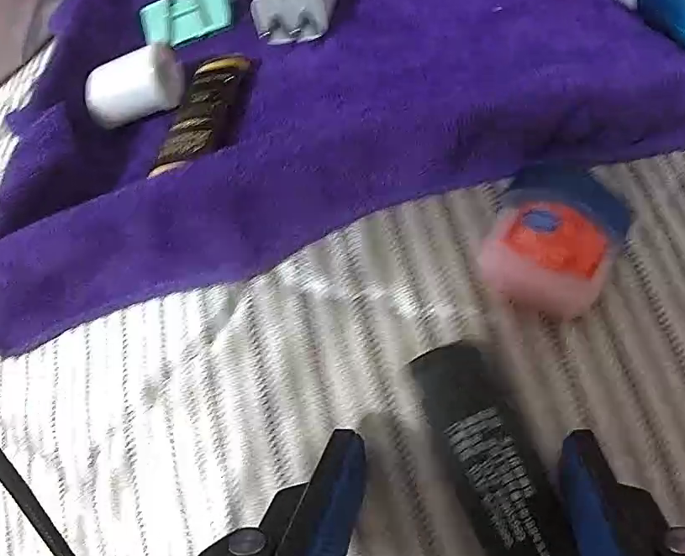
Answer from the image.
| distance from camera to the spot at column 107, row 93 | 18.1 cm |
| distance from camera to the spot at column 675, row 333 | 11.9 cm |
| distance from camera to the spot at column 513, row 337 | 13.0 cm |
| distance from camera to the spot at column 191, row 84 | 20.4 cm |
| distance from camera to the spot at column 672, row 490 | 10.0 cm |
| distance from camera to the spot at column 342, row 234 | 15.6 cm |
| the spot at column 191, row 84 distance from the spot at column 625, row 541 | 21.7 cm |
| the spot at column 625, row 541 camera distance | 6.6 cm |
